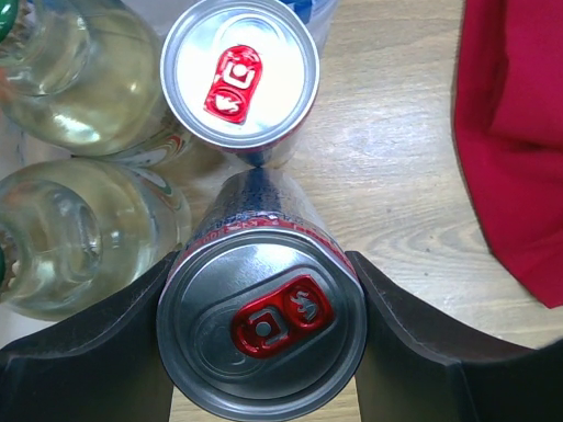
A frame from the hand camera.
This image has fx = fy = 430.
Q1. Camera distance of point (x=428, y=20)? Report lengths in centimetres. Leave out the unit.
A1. 27.1

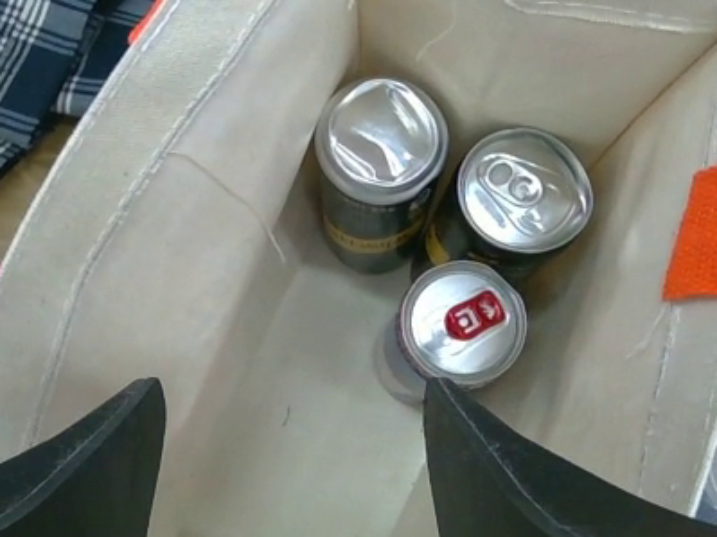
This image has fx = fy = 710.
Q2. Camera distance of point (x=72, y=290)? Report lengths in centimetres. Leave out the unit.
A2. 20.3

